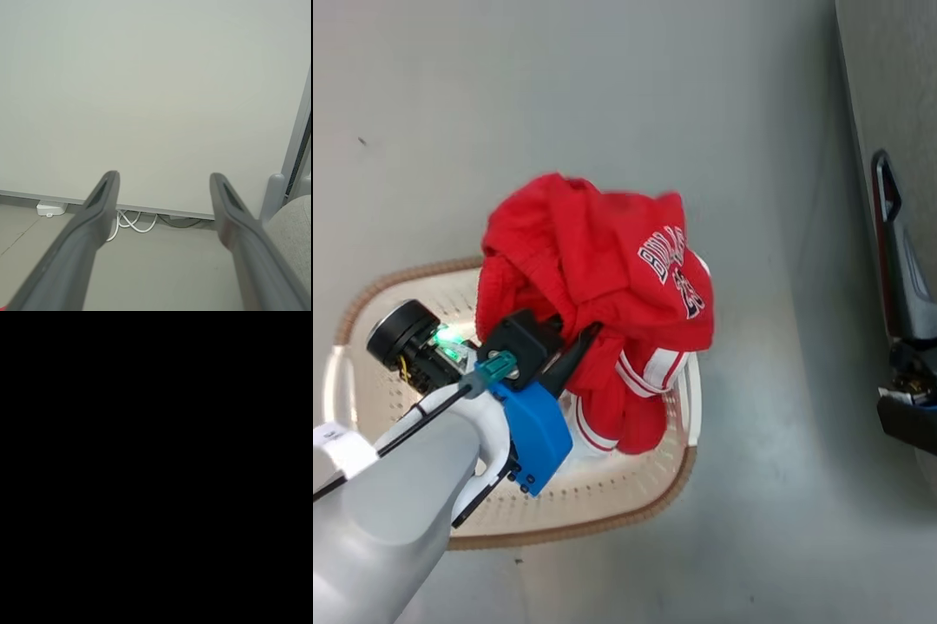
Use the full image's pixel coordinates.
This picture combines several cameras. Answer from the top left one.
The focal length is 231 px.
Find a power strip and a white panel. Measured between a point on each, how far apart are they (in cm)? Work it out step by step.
Power strip: pixel (50, 207), depth: about 82.3 cm
White panel: pixel (131, 94), depth: about 59.0 cm
Difference in the image plane: about 46.3 cm
Depth difference = 82.3 - 59.0 = 23.3 cm
Distance = sqrt(difference in the image plane^2 + depth difference^2) = sqrt(46.3^2 + 23.3^2) = 51.8 cm
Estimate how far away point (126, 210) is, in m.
0.85
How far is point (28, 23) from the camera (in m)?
0.55
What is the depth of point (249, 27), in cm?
48.5
